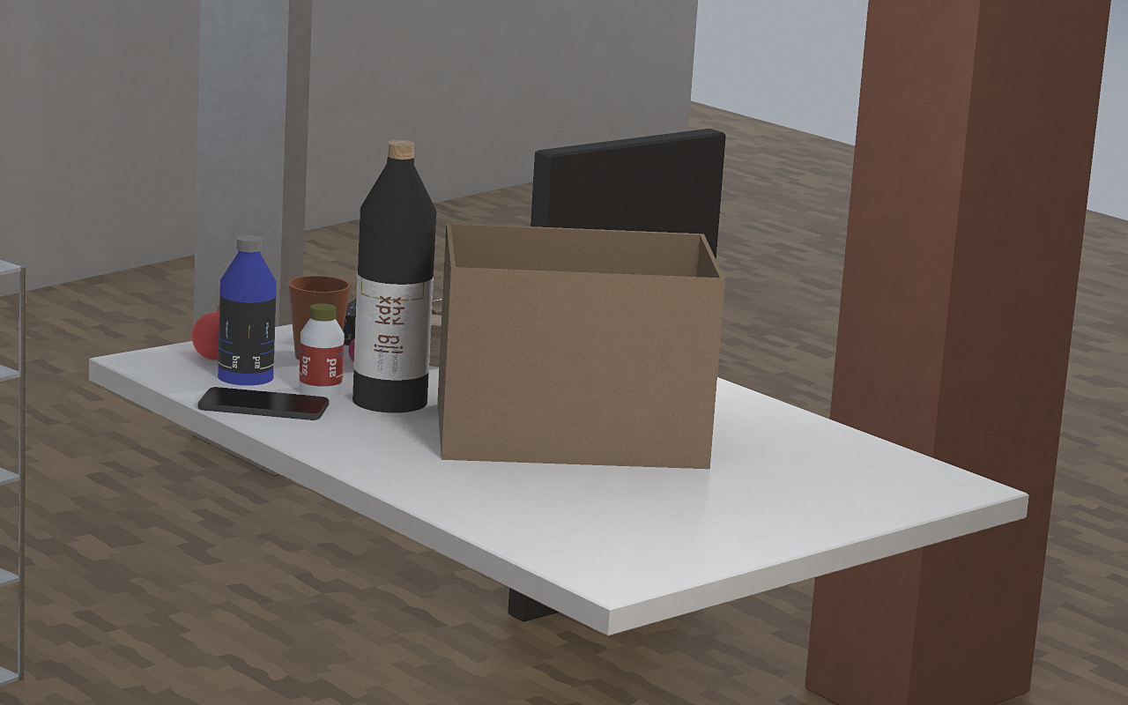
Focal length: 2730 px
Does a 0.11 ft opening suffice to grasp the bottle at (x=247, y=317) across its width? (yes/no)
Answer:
No
